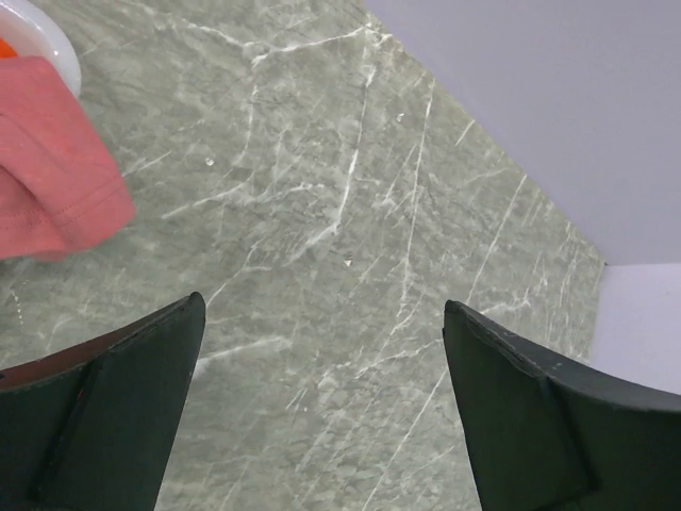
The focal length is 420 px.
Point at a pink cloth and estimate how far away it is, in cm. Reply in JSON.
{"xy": [65, 197], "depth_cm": 20.1}
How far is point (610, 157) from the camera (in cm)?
59.0
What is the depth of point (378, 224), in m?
0.486
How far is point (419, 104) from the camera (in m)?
0.537
